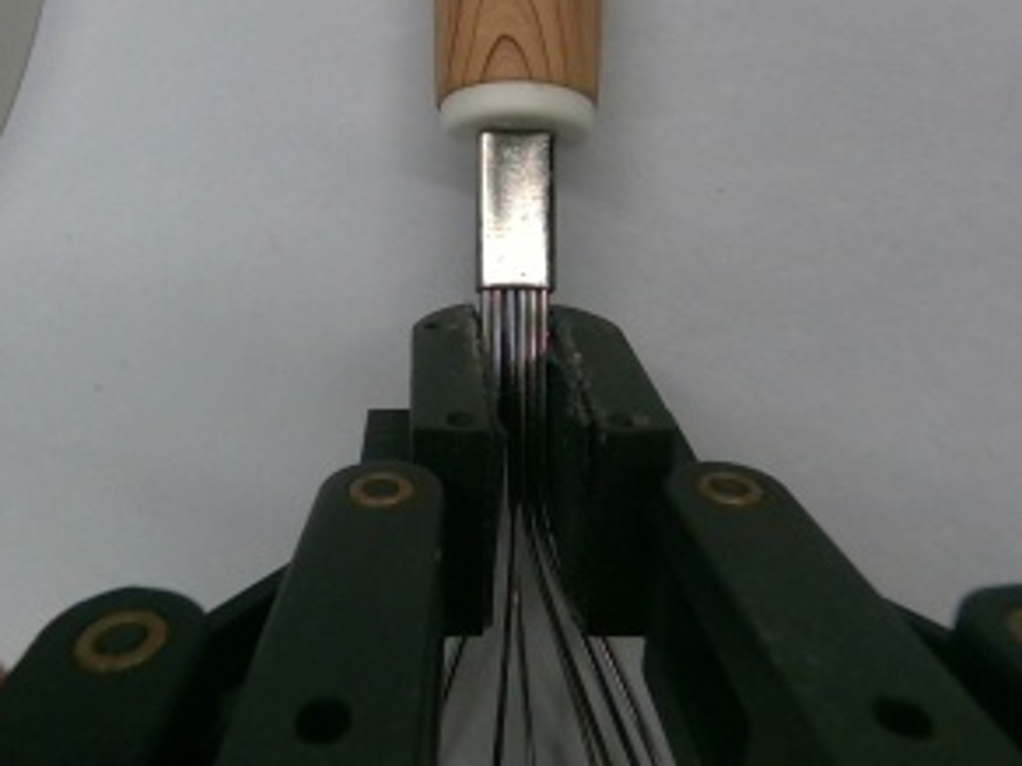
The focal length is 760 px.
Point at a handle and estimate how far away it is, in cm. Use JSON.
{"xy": [519, 5], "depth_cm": 9.7}
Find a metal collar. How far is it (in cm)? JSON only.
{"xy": [519, 211], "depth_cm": 9.0}
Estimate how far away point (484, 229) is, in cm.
8.8
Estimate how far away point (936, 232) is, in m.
0.104
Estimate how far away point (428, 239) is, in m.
0.114
